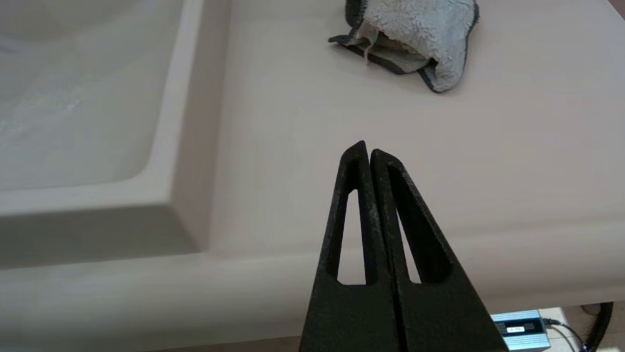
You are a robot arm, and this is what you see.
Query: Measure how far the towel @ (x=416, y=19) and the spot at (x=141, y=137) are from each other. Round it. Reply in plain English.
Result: Going straight from the towel @ (x=416, y=19) to the spot at (x=141, y=137) covers 0.23 metres.
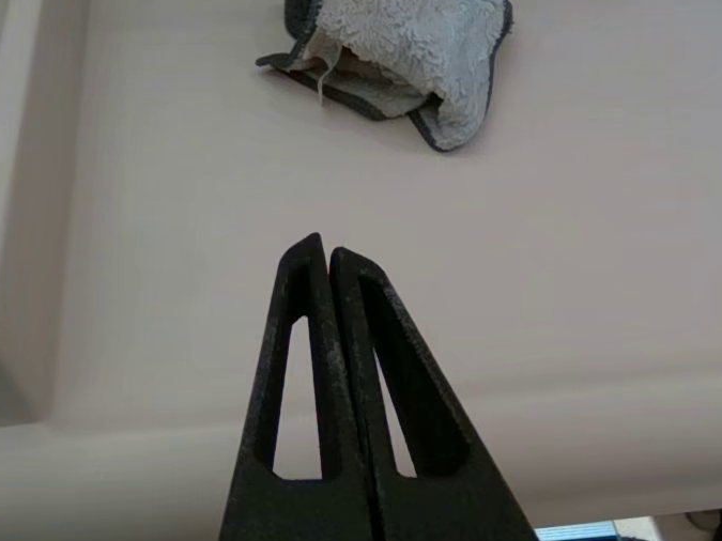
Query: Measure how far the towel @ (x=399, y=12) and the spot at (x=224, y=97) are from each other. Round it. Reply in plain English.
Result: Going straight from the towel @ (x=399, y=12) to the spot at (x=224, y=97) covers 0.09 metres.
